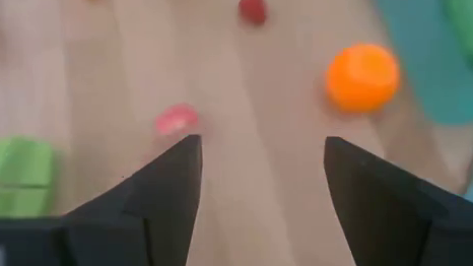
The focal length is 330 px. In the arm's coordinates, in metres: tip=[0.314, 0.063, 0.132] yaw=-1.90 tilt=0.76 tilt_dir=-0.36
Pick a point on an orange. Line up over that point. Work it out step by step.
Orange: pixel (362, 76)
Going straight down, the gripper lands at: (244, 200)
Error right in the picture ≈ 0.084 m
Error up in the picture ≈ 0.084 m
Picture right, in the arm's axes = (cos(yaw), sin(yaw)) = (cos(-1.90), sin(-1.90)) = (-0.323, -0.946)
Picture up, in the arm's axes = (-sin(yaw), cos(yaw)) = (0.946, -0.323)
Move = error right × picture right + error up × picture up = 0.084 × (-0.323, -0.946) + 0.084 × (0.946, -0.323) = (0.052, -0.107) m
New position = tip + move = (0.314, 0.063) + (0.052, -0.107) = (0.366, -0.044) m
Distance to move = √(0.052² + (-0.107)²) = 0.119 m
Lined up to begin with (within 0.02 m)? 0.119 ≥ 0.02, so no
